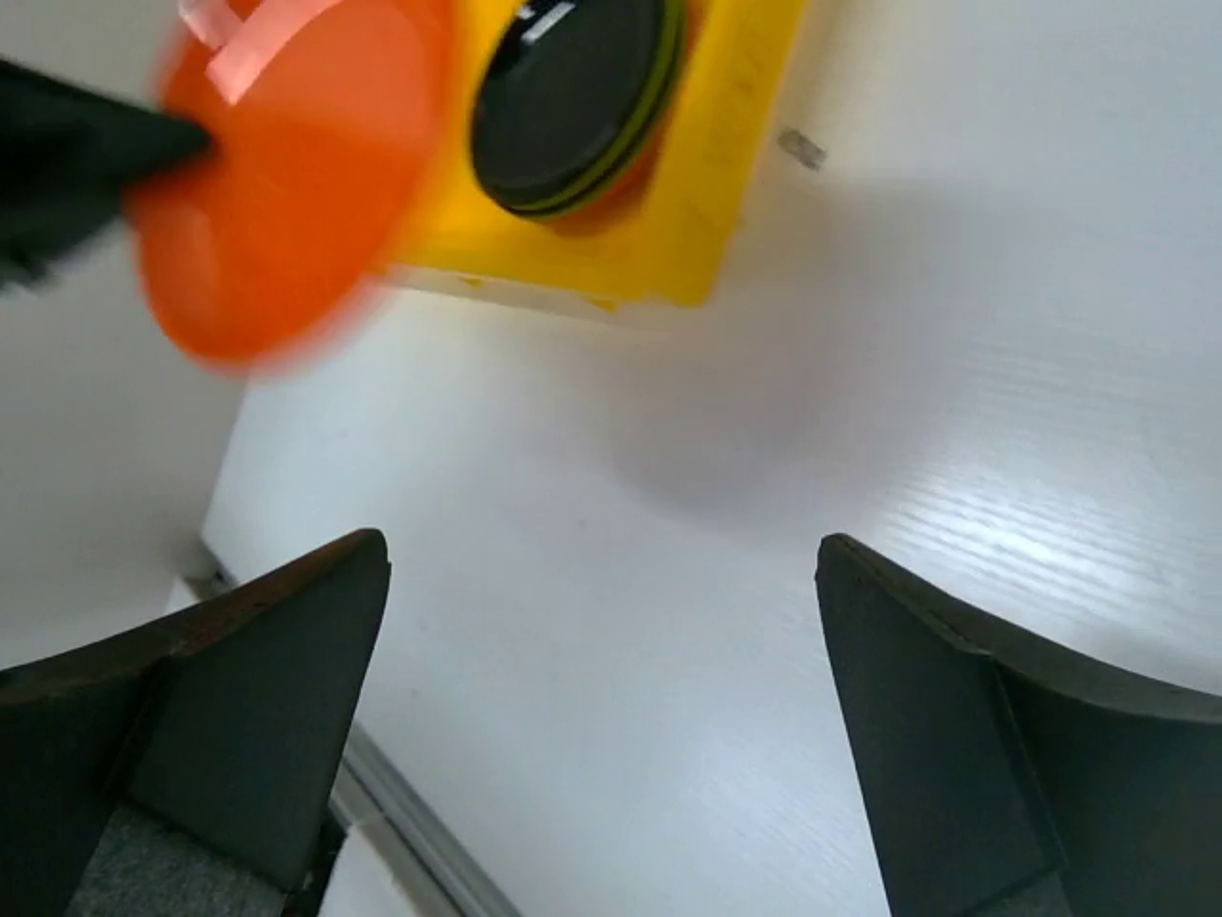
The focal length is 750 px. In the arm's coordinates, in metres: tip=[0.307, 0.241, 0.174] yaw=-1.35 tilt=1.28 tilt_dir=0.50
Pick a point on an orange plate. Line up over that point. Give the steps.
Orange plate: pixel (319, 100)
Where the gripper would land: (918, 609)
Error right in the picture: about -0.107 m
Error up in the picture: about 0.157 m
Picture right, in the arm's axes = (cos(yaw), sin(yaw)) = (cos(-1.35), sin(-1.35)) = (0.219, -0.976)
Picture up, in the arm's axes = (-sin(yaw), cos(yaw)) = (0.976, 0.219)
Move = error right * picture right + error up * picture up = -0.107 * (0.219, -0.976) + 0.157 * (0.976, 0.219) = (0.130, 0.139) m
Goal = tip + move = (0.307, 0.241) + (0.130, 0.139) = (0.437, 0.380) m
Distance to move = sqrt(0.130^2 + 0.139^2) = 0.190 m
Lined up before the move (within 0.02 m)? 0.190 >= 0.02, so no
